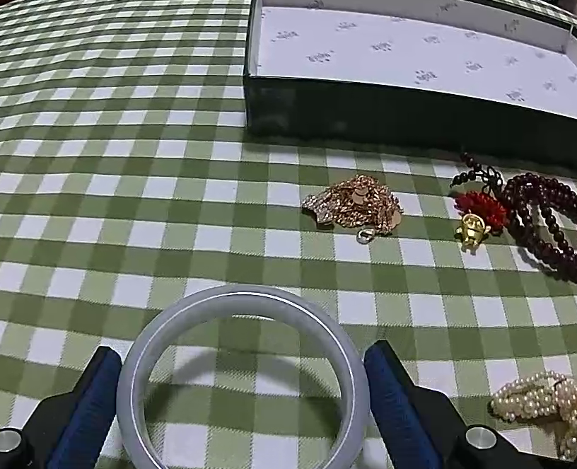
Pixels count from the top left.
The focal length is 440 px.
> Is the spot at pixel [193, 467] more than 30 cm from where the picture was taken?
no
> Is the spot at pixel [319, 395] more than 6 cm from where the picture was taken?
yes
> Is the spot at pixel [360, 417] more than 20 cm from where the picture was taken?
no
> Is the spot at pixel [368, 432] more than 19 cm from where the picture was taken?
no
> Is the spot at pixel [117, 344] more than 28 cm from where the picture was taken?
no
> Is the spot at pixel [36, 155] more than 8.3 cm from where the picture was taken?
yes
